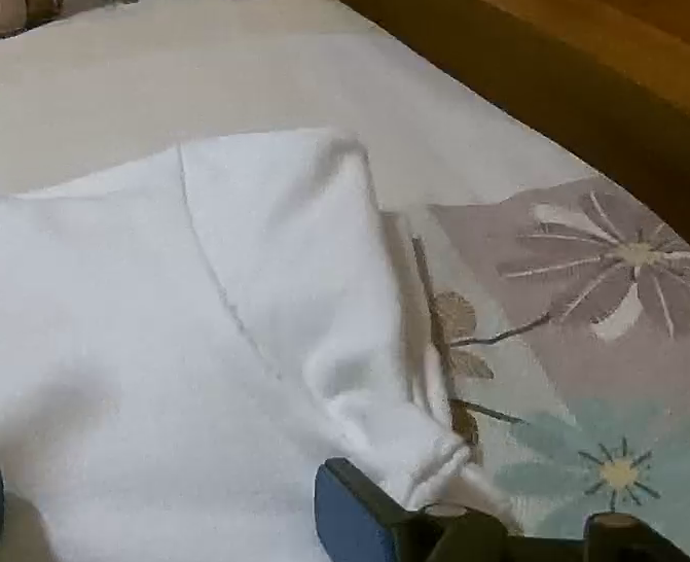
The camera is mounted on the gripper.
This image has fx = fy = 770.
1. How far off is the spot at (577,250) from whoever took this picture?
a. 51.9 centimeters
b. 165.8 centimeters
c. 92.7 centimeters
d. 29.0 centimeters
d
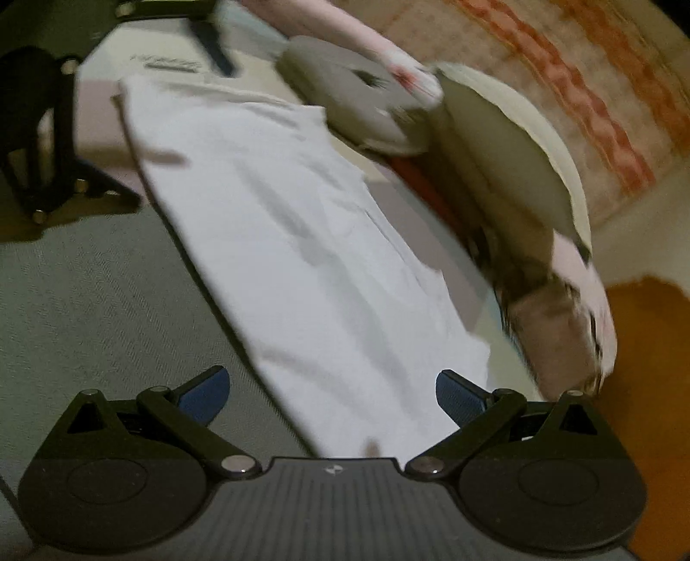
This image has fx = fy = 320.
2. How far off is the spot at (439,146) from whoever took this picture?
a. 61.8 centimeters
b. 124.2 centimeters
a
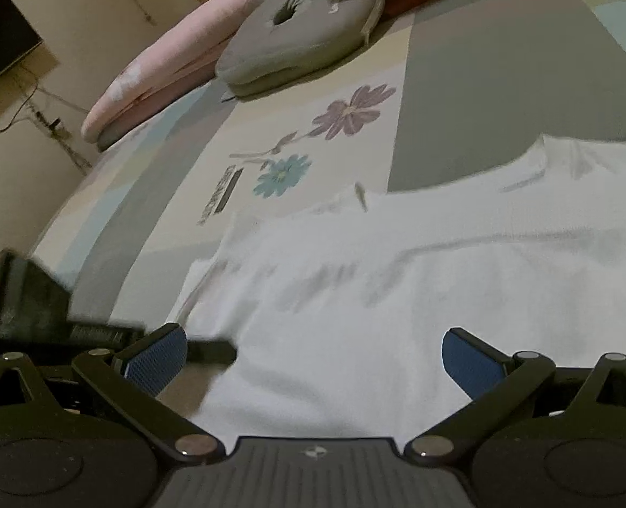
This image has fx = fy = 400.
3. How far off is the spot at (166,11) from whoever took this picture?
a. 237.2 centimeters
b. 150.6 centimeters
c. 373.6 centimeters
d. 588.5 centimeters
a
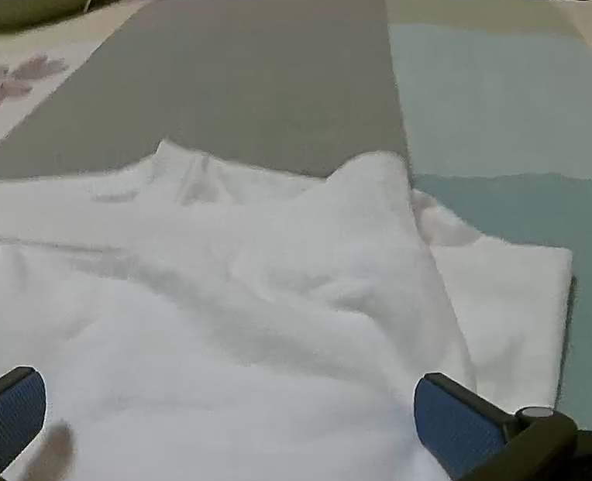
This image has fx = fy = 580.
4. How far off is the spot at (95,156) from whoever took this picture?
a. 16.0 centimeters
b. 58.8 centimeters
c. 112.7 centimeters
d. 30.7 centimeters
d
